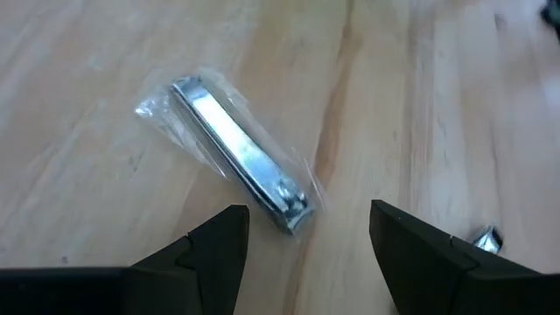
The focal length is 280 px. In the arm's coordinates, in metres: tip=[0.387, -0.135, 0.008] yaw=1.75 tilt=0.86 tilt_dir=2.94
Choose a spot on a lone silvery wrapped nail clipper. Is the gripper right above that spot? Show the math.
Lone silvery wrapped nail clipper: at (238, 153)
Going straight down, the gripper lands at: (299, 214)
Error right in the picture ≈ -0.026 m
Error up in the picture ≈ 0.023 m
Picture right, in the arm's axes = (cos(yaw), sin(yaw)) = (cos(1.75), sin(1.75)) = (-0.178, 0.984)
Picture up, in the arm's axes = (-sin(yaw), cos(yaw)) = (-0.984, -0.178)
Move = error right × picture right + error up × picture up = -0.026 × (-0.178, 0.984) + 0.023 × (-0.984, -0.178) = (-0.018, -0.030) m
Target = tip + move = (0.387, -0.135) + (-0.018, -0.030) = (0.369, -0.165) m
Distance to move = √((-0.018)² + (-0.030)²) = 0.035 m
Lined up (within 0.02 m)? 0.035 ≥ 0.02, so no
